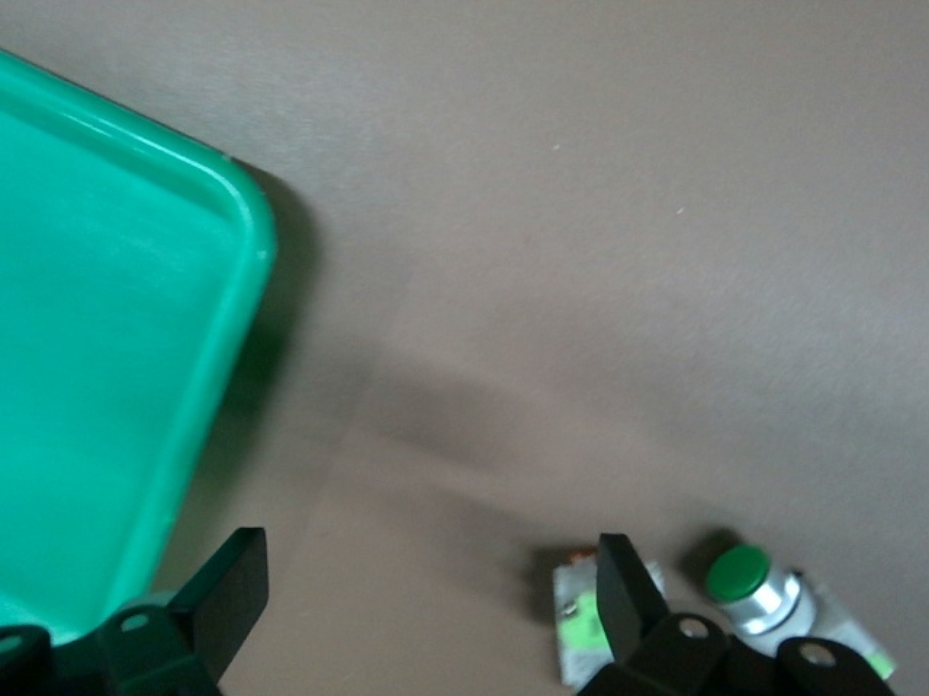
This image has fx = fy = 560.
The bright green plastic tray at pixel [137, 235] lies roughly 6 inches from the fingertips.
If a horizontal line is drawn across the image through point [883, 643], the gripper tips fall above it.
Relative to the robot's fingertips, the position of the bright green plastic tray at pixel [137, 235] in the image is higher.
